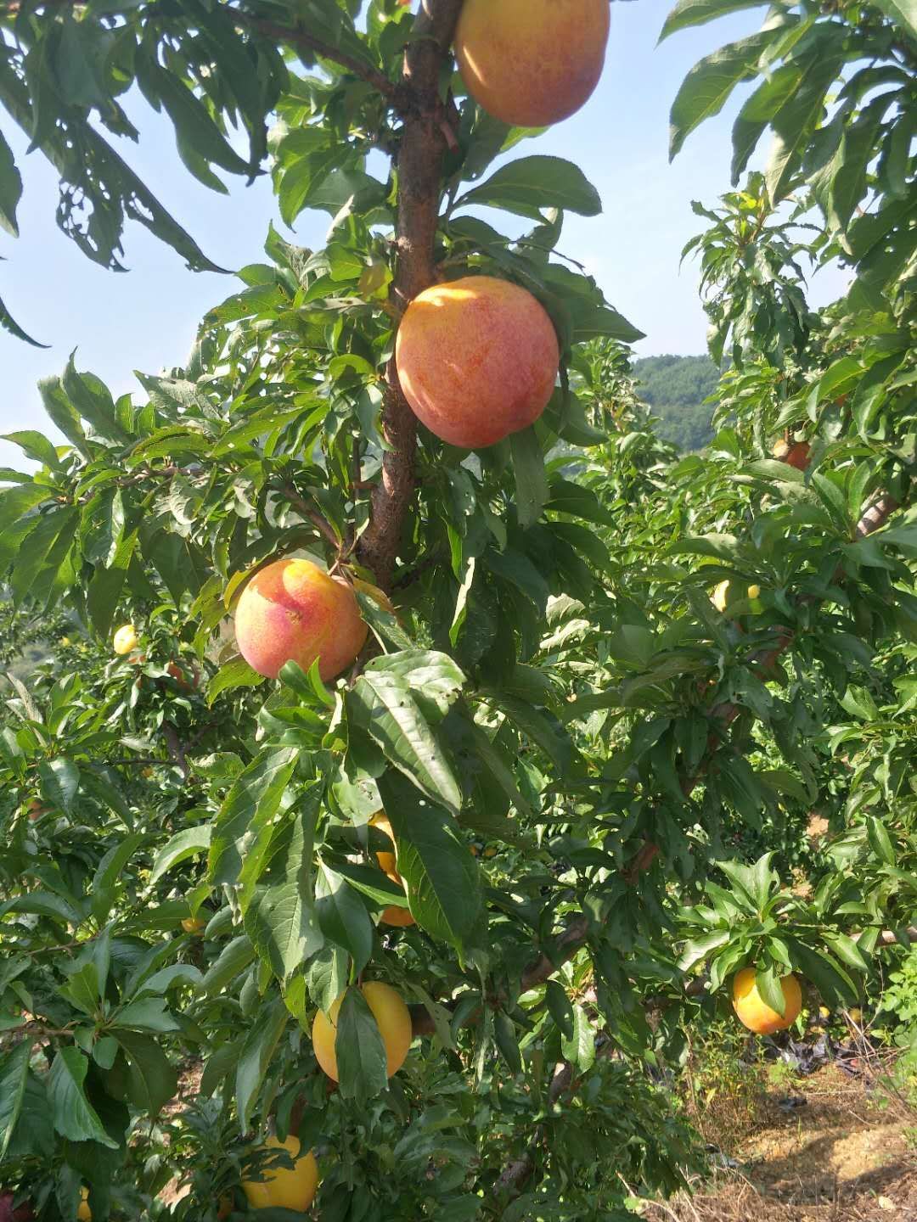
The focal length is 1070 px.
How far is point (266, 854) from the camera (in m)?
0.437
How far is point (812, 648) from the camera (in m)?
0.645
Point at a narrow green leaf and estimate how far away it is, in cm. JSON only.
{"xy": [433, 863], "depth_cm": 43.7}
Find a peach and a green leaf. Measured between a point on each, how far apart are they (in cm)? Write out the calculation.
Peach: at (477, 360), depth ≈ 44.0 cm
Green leaf: at (289, 897), depth ≈ 43.1 cm
Gap across the image ≈ 23.1 cm
Depth gap = 44.0 - 43.1 = 0.9 cm
Total distance = √(gap across the image² + depth gap²) = √(23.1² + 0.9²) = 23.1 cm
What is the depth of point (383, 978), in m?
0.573
